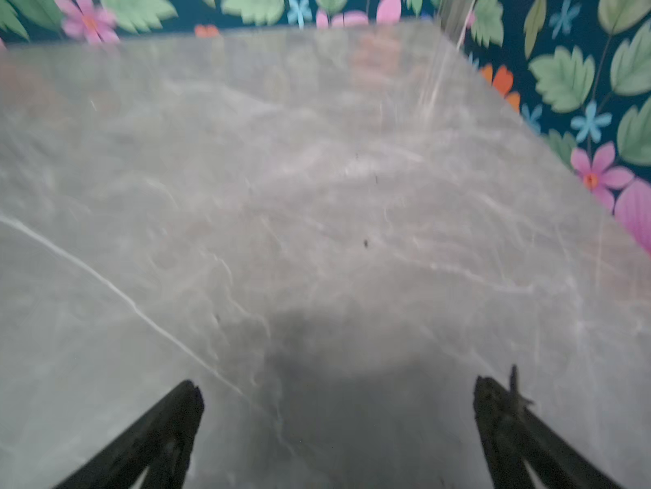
How far does the surface at (593, 266) lie from the point of view of this shot? -> Depth: 17 centimetres.
How far back from the lens is the surface at (81, 426)? -> Depth: 13 centimetres.
Estimate the real-world distance between the surface at (109, 116) and the surface at (42, 80). -> Looks like 10 centimetres.
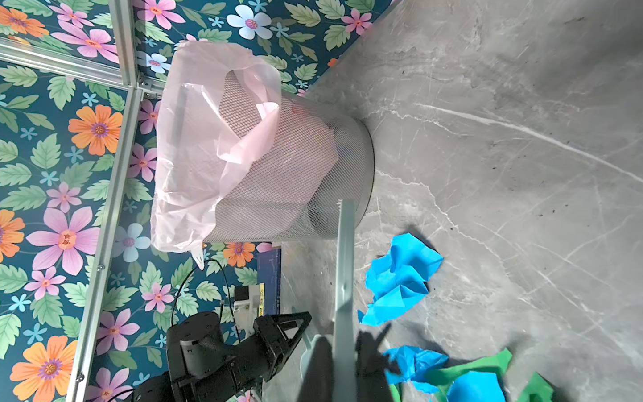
How far does the surface at (332, 354) lie from the point of view of this shot? -> Depth: 8 centimetres.
How far back from the lens is the surface at (169, 271)? -> Depth: 82 centimetres.
Estimate the real-world distance between the surface at (579, 278) and the surface at (169, 271). -> Looks like 85 centimetres.
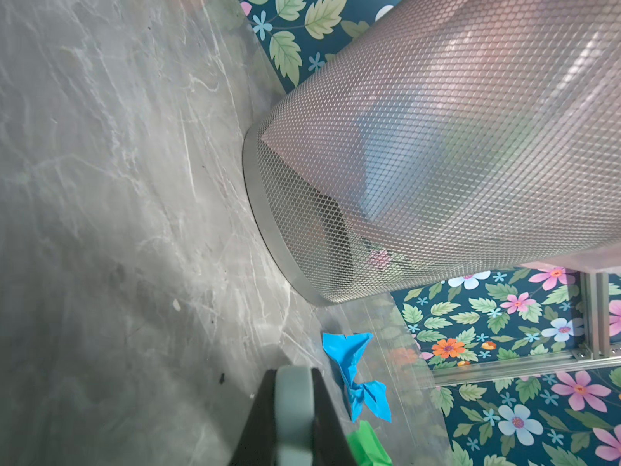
How far does the surface at (27, 37) lie from the point of view of this shot? -> Depth: 11 centimetres.
How far back from the lens is the surface at (336, 387)? -> Depth: 25 centimetres.
Estimate the real-world distance between the surface at (56, 202) and the surface at (336, 387). -> Looks like 25 centimetres.
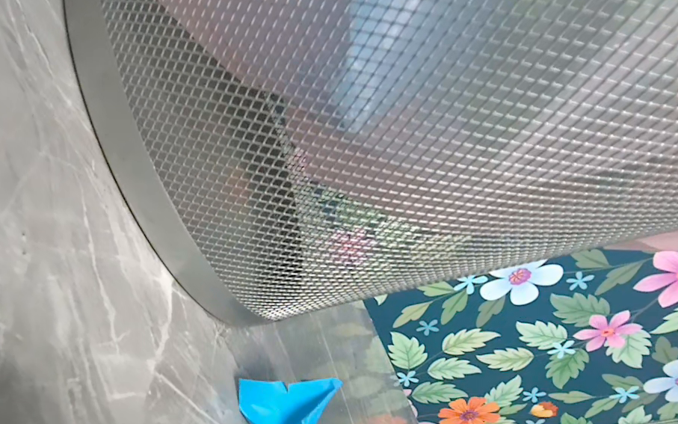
How far does the surface at (54, 91) lie from the point of view of this shot? -> Depth: 16 centimetres.
How far back from the lens is the surface at (44, 423)? -> Depth: 11 centimetres.
Estimate the real-world distance between the surface at (44, 423) and the surface at (368, 422). -> Looks like 39 centimetres.
